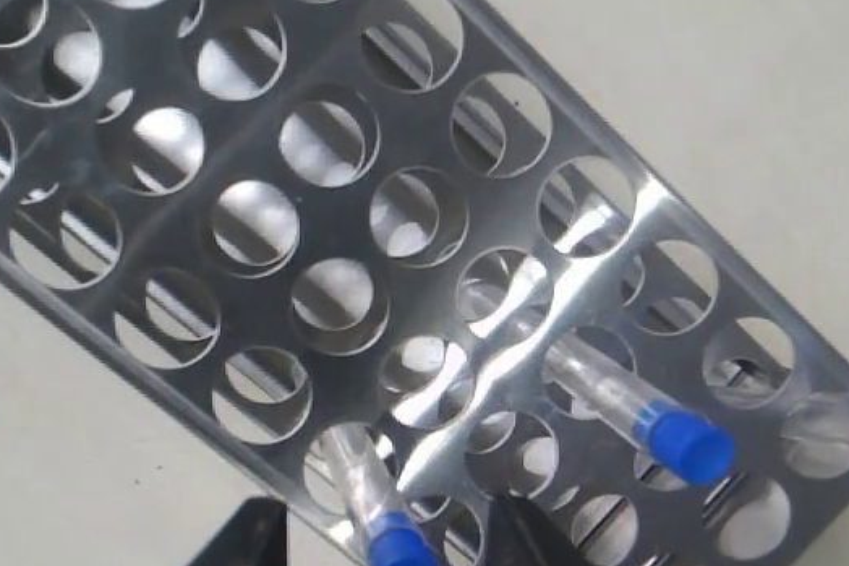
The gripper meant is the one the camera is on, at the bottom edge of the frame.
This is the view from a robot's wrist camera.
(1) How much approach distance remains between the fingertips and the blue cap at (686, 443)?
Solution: 3.0cm
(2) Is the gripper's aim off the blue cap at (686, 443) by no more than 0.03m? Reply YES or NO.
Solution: NO
